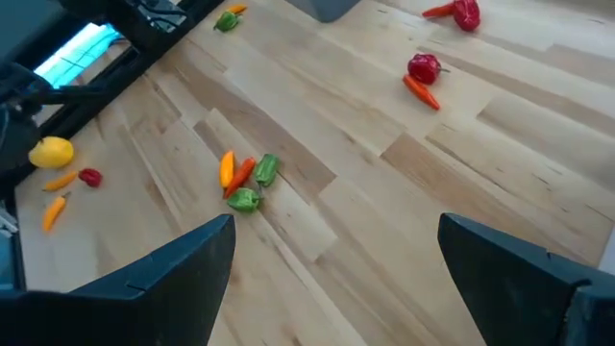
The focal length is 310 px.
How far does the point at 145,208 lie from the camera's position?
0.41 meters

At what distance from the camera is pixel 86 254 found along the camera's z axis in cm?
41.5

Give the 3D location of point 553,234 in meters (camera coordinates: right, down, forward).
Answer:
(0.189, 0.048, 0.243)

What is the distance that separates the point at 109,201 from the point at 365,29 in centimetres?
43.6

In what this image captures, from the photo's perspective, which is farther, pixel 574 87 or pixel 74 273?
pixel 74 273

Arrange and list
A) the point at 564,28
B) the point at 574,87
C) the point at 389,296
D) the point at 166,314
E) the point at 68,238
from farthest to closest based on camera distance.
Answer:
the point at 68,238 > the point at 564,28 > the point at 574,87 > the point at 389,296 > the point at 166,314

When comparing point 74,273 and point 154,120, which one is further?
point 154,120

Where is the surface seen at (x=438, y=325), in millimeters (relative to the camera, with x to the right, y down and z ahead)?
(98, 119, 243)

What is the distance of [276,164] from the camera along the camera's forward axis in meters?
0.36

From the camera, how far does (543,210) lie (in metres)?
0.25

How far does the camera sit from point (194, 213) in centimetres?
38.1

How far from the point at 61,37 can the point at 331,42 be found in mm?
709

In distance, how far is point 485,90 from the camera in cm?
31.7

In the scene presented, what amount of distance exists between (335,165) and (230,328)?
194 millimetres

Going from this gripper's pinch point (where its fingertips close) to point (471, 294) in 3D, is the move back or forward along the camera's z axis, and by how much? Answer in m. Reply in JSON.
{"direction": "back", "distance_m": 0.020}

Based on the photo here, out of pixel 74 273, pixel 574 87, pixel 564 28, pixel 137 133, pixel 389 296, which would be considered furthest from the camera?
pixel 137 133

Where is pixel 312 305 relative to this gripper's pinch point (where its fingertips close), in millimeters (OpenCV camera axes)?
(-11, 101, 175)

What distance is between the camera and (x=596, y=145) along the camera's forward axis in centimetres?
26.0

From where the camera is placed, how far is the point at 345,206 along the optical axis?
31.6 cm

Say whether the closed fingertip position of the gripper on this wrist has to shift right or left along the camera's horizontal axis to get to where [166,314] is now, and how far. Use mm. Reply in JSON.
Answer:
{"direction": "left", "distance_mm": 41}

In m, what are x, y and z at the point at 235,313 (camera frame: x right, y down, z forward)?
(-0.076, 0.137, 0.305)

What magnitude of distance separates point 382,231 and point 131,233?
32.3 centimetres

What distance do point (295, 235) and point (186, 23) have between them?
481 millimetres

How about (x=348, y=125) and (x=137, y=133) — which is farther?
(x=137, y=133)

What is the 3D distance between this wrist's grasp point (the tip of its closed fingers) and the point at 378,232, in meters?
0.19

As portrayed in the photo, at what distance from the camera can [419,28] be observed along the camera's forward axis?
1.269 feet

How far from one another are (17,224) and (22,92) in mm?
242
